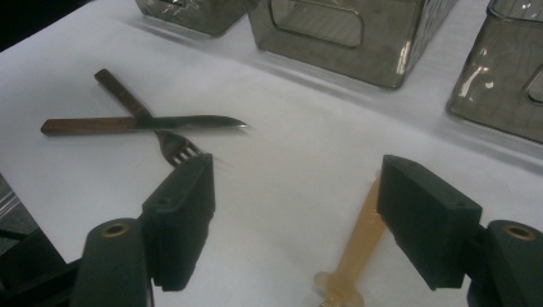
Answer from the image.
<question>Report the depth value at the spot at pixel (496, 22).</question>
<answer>144 mm</answer>
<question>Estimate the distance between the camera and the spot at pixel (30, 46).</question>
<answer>377 mm</answer>
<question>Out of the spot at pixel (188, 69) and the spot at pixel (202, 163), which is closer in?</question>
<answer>The spot at pixel (202, 163)</answer>
